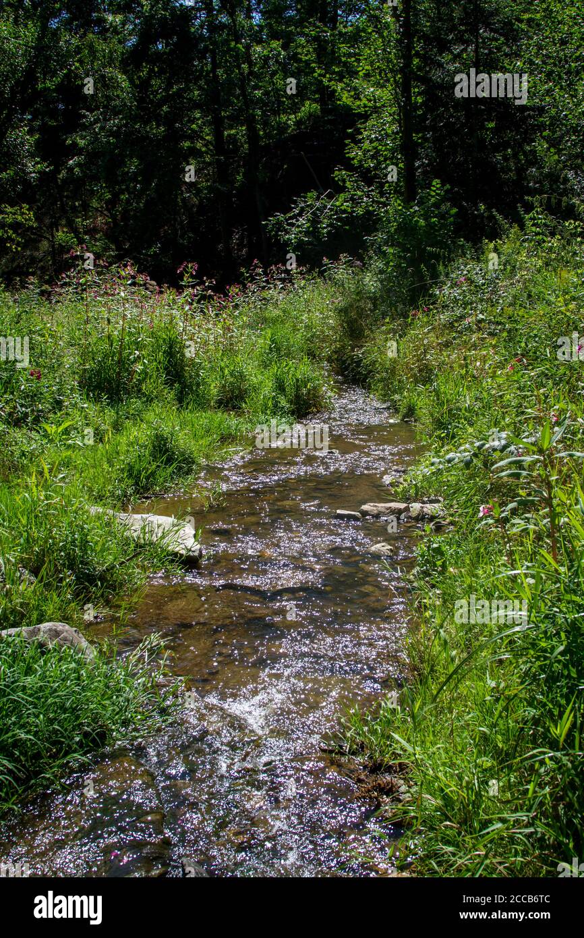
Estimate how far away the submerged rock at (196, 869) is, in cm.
255.7
